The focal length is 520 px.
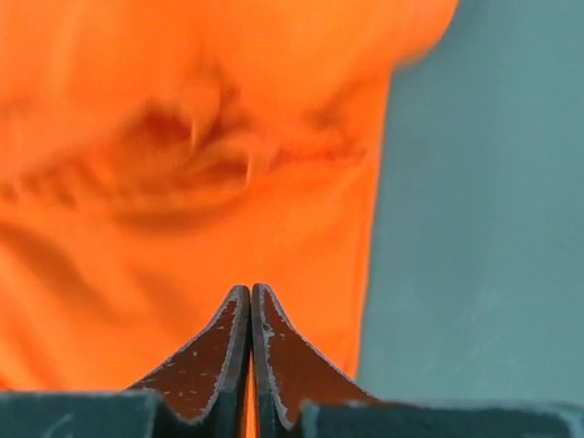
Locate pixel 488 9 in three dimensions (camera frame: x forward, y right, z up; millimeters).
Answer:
(232, 87, 92)

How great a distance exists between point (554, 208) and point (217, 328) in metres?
0.182

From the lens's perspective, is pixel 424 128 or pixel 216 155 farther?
pixel 424 128

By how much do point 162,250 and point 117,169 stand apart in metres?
0.040

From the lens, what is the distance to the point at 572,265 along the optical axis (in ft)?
0.755

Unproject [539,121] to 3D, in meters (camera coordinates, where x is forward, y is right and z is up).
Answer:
(0.231, 0.108, 0.043)

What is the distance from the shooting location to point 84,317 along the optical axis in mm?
223

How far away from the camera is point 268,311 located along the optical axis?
11.8cm

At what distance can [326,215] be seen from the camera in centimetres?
22.7

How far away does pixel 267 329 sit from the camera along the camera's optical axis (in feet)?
0.347

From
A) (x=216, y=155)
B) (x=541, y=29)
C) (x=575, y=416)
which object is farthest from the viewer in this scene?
(x=541, y=29)

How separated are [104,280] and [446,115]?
169mm

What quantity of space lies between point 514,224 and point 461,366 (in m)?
0.068

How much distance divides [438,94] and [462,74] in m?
0.013

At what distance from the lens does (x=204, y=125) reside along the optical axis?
8.27 inches

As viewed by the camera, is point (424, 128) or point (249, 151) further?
point (424, 128)

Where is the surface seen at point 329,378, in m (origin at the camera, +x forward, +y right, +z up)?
(0.083, 0.006, -0.026)

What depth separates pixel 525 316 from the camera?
0.232m

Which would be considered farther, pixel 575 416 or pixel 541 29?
pixel 541 29

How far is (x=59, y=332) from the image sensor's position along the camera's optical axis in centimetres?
22.3

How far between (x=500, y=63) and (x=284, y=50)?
0.097 metres

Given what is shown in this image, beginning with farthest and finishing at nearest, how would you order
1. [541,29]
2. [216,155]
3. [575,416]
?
[541,29], [216,155], [575,416]

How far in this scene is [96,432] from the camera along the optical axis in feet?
0.103
